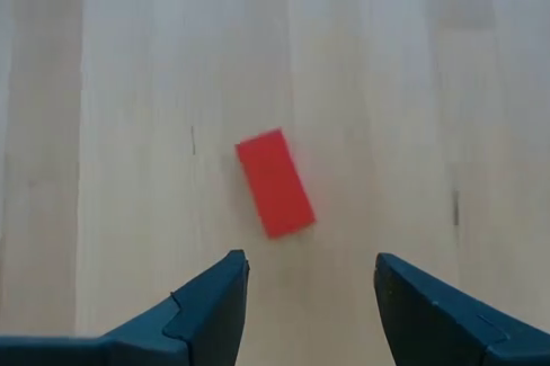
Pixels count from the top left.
(1) How long is the red brick in actual size? (in meters) A rough figure will do. Tell me briefly.
Solution: Approximately 0.06 m.
(2) 0.02 m of clearance, enough for the red brick? Answer yes or no.
Solution: No
